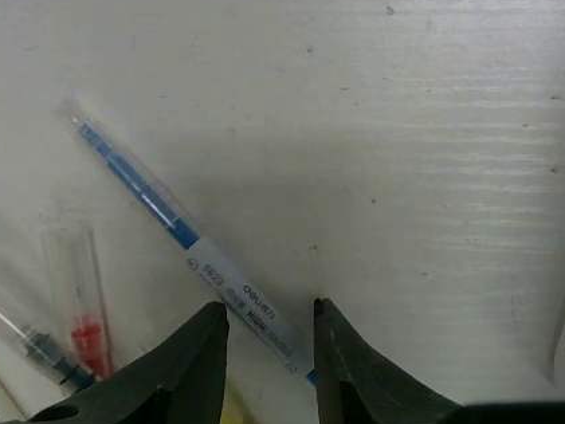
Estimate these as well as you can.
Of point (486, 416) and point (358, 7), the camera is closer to point (486, 416).
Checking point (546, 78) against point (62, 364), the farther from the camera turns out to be point (62, 364).
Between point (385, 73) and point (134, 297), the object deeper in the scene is point (134, 297).
